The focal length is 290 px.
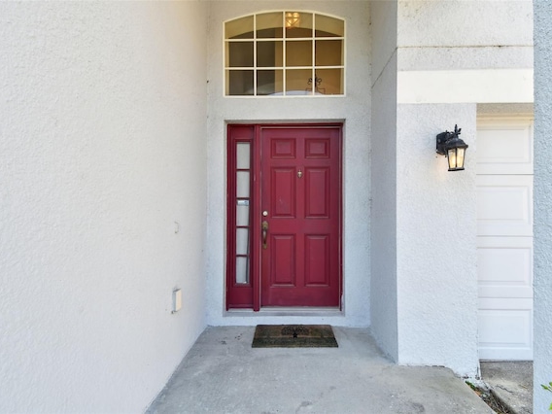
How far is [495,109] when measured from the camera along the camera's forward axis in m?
2.37

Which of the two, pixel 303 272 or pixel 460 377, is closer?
pixel 460 377

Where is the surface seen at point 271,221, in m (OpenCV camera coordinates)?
(-0.04, 0.16, 3.26)

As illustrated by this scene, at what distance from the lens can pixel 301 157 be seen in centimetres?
324

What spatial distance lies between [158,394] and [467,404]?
2.07 m

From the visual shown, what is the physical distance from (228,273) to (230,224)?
55 centimetres

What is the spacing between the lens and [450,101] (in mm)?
2304

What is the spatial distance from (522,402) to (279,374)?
5.77 ft

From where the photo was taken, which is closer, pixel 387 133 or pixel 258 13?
pixel 387 133

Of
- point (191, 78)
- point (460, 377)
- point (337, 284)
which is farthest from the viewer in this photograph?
point (337, 284)

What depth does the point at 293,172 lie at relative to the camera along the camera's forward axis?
10.7ft

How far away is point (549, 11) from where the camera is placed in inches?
40.1

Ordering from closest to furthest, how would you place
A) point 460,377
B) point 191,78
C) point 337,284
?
point 460,377 < point 191,78 < point 337,284

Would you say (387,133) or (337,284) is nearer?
(387,133)

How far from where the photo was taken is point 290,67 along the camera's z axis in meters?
3.19

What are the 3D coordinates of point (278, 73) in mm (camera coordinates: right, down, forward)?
(31, -1466, 3200)

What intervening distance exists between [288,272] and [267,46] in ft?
8.30

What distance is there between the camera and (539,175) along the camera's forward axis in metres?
1.07

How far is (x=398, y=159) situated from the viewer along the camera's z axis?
2.34m

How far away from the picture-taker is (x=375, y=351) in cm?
255

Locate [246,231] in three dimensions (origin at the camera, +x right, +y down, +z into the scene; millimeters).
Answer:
(-332, 283, 3338)

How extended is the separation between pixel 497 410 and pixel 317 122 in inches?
113

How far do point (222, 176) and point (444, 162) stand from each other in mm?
2137
